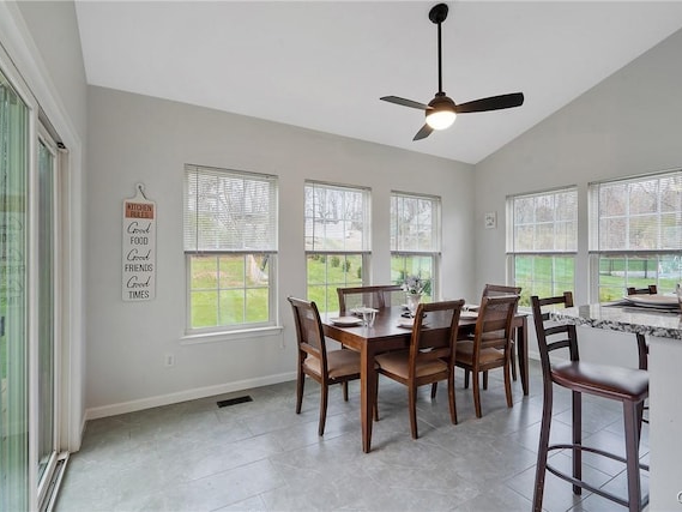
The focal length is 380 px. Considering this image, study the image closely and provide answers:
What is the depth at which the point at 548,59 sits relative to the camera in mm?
3301

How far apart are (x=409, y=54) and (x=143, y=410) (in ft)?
11.8

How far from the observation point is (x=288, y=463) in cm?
230

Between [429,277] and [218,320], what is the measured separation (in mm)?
2672

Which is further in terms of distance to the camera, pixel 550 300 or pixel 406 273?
pixel 406 273

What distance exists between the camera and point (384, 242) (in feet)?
14.3

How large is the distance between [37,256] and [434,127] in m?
2.42

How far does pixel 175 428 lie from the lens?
9.02 ft

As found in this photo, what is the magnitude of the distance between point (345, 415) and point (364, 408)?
2.05 ft

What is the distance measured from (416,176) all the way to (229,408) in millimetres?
3251

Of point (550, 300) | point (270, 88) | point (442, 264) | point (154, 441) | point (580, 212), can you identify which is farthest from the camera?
point (442, 264)

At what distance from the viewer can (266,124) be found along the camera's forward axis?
3.62 m

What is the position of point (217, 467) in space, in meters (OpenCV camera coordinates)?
(-0.74, 1.27, 2.27)

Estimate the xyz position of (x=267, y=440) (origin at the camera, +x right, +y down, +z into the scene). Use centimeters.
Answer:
(-50, 126, 257)

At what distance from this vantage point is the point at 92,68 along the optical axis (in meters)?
2.77

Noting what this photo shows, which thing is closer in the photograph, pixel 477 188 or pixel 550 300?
pixel 550 300

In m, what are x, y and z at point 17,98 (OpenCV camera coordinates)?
(-1.28, -0.62, 1.49)

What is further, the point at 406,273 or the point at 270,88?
the point at 406,273

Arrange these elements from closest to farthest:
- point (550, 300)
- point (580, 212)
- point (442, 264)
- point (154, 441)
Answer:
point (550, 300), point (154, 441), point (580, 212), point (442, 264)

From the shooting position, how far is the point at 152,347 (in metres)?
3.14

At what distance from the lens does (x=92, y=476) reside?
7.10 ft

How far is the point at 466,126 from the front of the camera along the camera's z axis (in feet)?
13.8

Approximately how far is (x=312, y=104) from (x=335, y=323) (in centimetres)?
203
